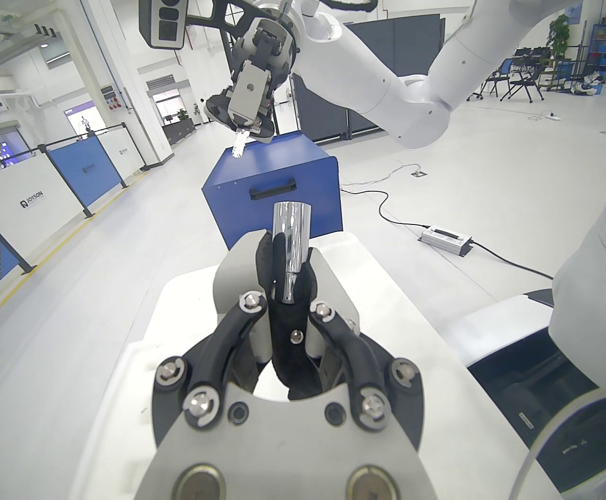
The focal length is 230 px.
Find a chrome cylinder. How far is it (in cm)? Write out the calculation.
Position in the image: (291, 216)
Endpoints: (287, 303), (292, 202)
Apparent span = sqrt((292 - 287)^2 + (303 - 202)^2) = 101 px
Physical span: about 5.0 cm
Depth = focal length * physical span / apparent span = 230 * 5.0 / 101 = 11.4 cm
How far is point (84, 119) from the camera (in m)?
4.53
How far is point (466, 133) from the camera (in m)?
3.13
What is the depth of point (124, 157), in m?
4.86
